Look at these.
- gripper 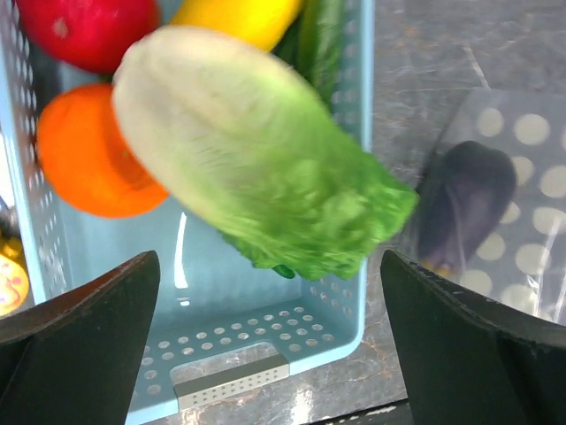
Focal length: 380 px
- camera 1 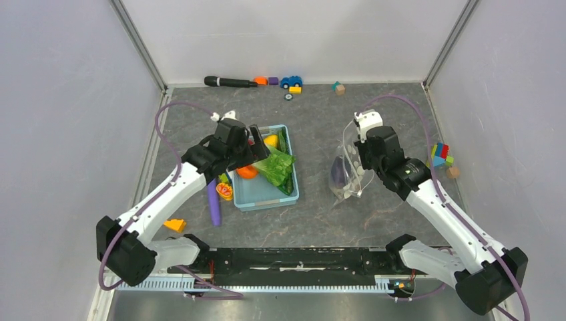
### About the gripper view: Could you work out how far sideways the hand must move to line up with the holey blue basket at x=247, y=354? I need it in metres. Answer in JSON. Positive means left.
{"left_m": 0.019}

